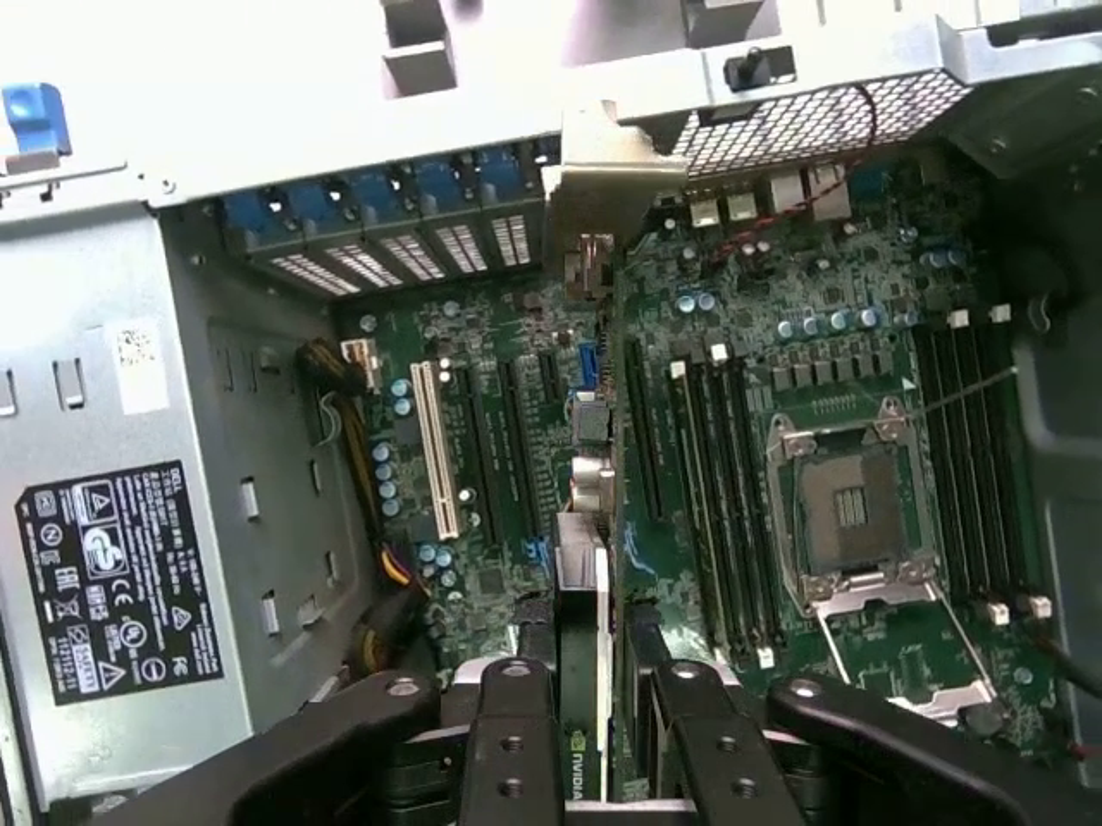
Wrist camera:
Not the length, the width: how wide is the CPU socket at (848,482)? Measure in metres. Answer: Just about 0.078 m.
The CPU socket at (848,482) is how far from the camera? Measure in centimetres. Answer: 33.5 cm or so.
